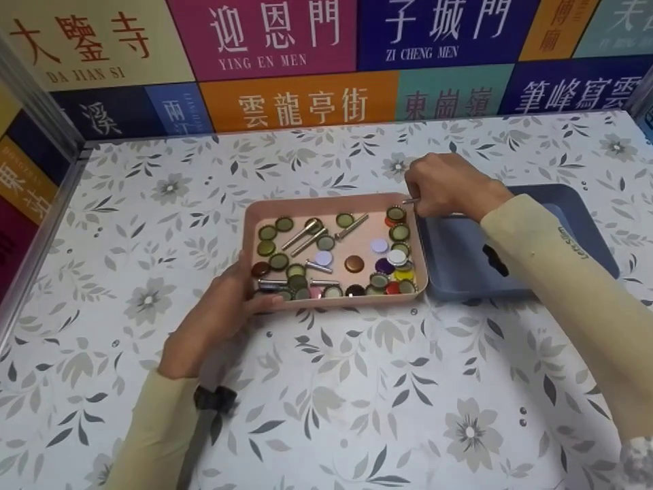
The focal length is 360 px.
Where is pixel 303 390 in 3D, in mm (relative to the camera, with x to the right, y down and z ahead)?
(-29, 187, 459)

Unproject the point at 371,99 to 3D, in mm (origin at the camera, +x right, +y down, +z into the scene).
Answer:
(95, -300, 742)

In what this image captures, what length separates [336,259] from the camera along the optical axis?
558mm

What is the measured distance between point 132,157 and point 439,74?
0.627 m

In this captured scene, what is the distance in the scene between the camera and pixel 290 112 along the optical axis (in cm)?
75.4

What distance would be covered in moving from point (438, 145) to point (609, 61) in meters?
0.378

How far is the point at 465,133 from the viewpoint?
0.711 m

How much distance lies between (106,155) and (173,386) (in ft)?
1.829

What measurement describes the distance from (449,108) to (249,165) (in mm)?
437

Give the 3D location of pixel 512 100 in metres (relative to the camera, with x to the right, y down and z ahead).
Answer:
(0.395, -0.305, 0.750)

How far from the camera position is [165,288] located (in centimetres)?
55.6

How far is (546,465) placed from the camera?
1.309ft

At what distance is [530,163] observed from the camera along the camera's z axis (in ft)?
2.157

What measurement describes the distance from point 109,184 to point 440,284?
622 millimetres

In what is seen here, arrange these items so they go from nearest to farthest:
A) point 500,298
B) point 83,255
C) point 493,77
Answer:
point 500,298, point 83,255, point 493,77

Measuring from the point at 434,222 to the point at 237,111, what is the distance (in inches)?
18.28

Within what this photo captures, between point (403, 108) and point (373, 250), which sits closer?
point (373, 250)

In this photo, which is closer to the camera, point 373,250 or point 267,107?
point 373,250

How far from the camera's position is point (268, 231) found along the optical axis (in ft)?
1.951

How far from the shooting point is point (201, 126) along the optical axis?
776mm

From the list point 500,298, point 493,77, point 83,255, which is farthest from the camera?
point 493,77

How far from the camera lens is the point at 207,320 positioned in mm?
413

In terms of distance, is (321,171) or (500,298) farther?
(321,171)
